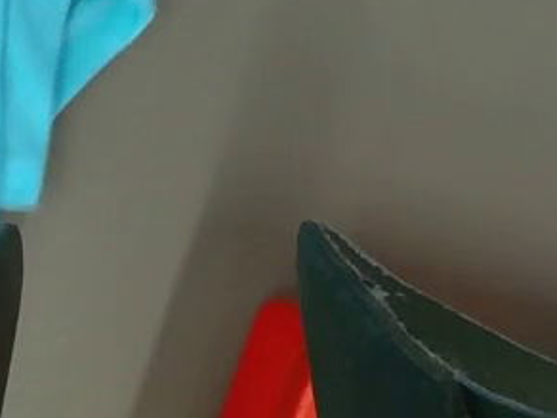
### what is distance of the surface at <338, 388> to the camera
[inches]
approximately 4.7 inches

### Report the depth value at the surface at <409, 250>. [inches]
approximately 13.1 inches

### In three-dimensional space, how far apart are the surface at <369, 67> and the surface at <75, 344>, in inches?
approximately 6.1 inches

### I want to know how far the surface at <46, 188> is from the camera. [inches]
approximately 10.2 inches

### Compute the depth of the surface at <363, 0> in camera coordinates. [inches]
approximately 11.5 inches

